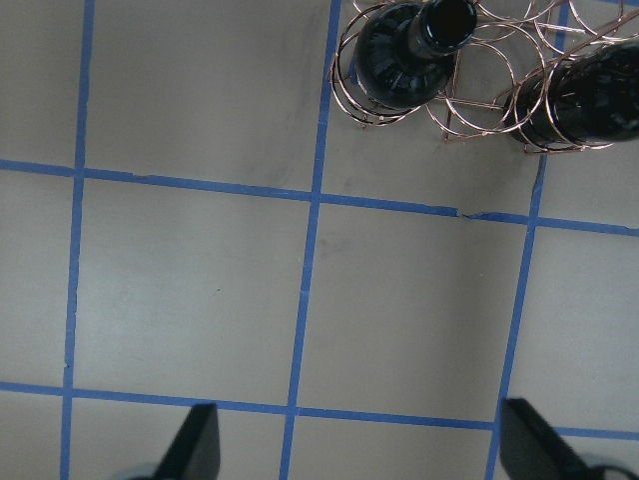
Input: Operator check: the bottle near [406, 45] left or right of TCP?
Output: Right
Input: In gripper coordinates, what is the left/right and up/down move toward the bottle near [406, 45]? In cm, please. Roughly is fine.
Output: Right: 4 cm, up: 16 cm
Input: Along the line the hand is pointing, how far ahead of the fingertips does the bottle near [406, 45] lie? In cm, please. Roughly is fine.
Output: Around 12 cm
